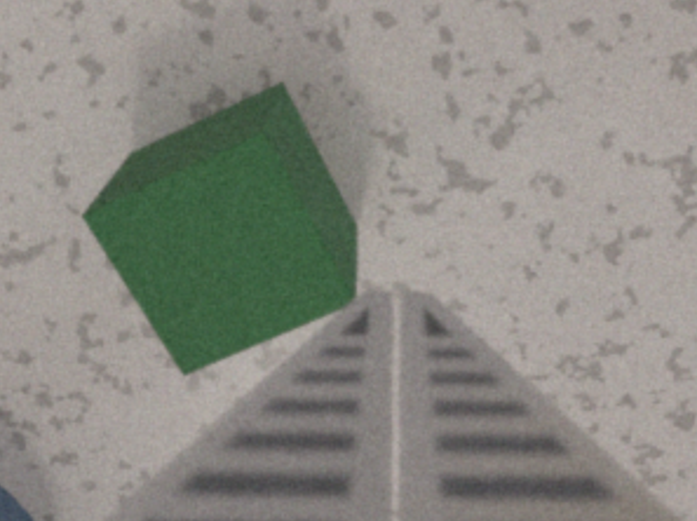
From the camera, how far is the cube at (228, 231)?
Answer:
Around 19.9cm
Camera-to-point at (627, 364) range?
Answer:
Around 26.5cm
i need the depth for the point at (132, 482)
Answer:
Around 28.6cm
